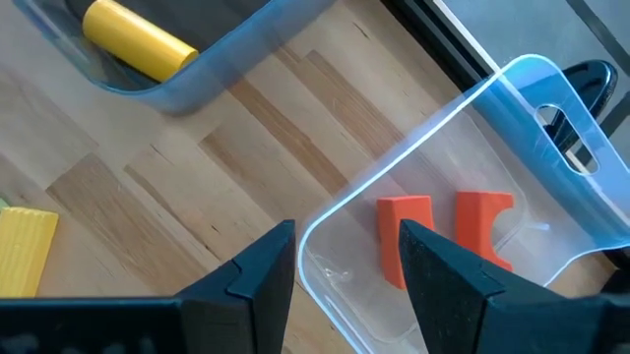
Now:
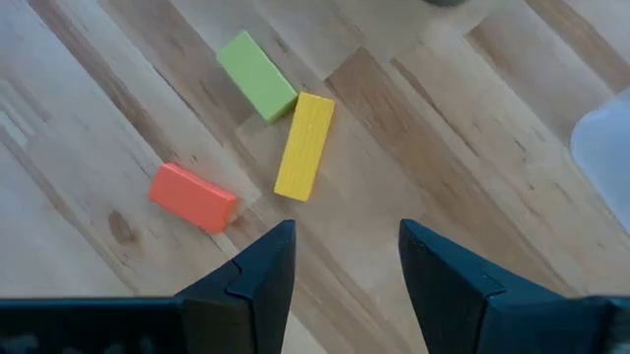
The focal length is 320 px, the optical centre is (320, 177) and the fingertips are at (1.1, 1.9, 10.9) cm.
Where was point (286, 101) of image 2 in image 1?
out of view
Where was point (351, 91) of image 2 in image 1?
[81, 200]
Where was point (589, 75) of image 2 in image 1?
[310, 180]
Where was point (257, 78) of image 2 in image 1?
out of view
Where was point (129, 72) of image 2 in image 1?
out of view
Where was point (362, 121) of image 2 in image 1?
[95, 232]
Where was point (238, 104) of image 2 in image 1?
out of view
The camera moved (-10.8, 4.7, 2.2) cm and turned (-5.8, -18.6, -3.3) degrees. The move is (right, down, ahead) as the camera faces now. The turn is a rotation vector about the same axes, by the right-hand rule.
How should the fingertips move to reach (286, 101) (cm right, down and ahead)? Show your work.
Match in image 1: out of view, so can't triangulate
Depth by eye ≈ 22.2 cm
Right of the camera = (x − centre x) × depth / focal length = (286 − 320) × 22.2 / 320 = -2.4 cm
Down from the camera = (y − centre y) × depth / focal length = (101 − 177) × 22.2 / 320 = -5.3 cm
From the fingertips = (right, down, depth) − fingertips = (-2.4, -5.3, 22.2) − (1.1, 1.9, 10.9) = (-3.5, -7.2, 11.3) cm
Between the fingers? no
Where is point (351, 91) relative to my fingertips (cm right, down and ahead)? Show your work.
Match in image 1: (81, 200)
Lens distortion: small
Corrected for the turn = (81, 200) rotated by (5.8, 18.6, 3.3) degrees = (215, 157)
Disparity in x = 215 − 351 = -136 px
Pixels from centre = 215 − 320 = -105 px
Depth = (focal length × move right − pixels from centre × move ahead) / disparity = (320 × (-10.8) − (-105) × 2.2) / (-136) = (-3456 − (-231)) / (-136) = -3225 / (-136) = 23.7 cm
Right of the camera = (x − centre x) × depth / focal length = (351 − 320) × 23.7 / 320 = 2.3 cm
Down from the camera = (y − centre y) × depth / focal length = (91 − 177) × 23.7 / 320 = -6.4 cm
From the fingertips = (right, down, depth) − fingertips = (2.3, -6.4, 23.7) − (1.1, 1.9, 10.9) = (1.2, -8.3, 12.8) cm
Between the fingers? no
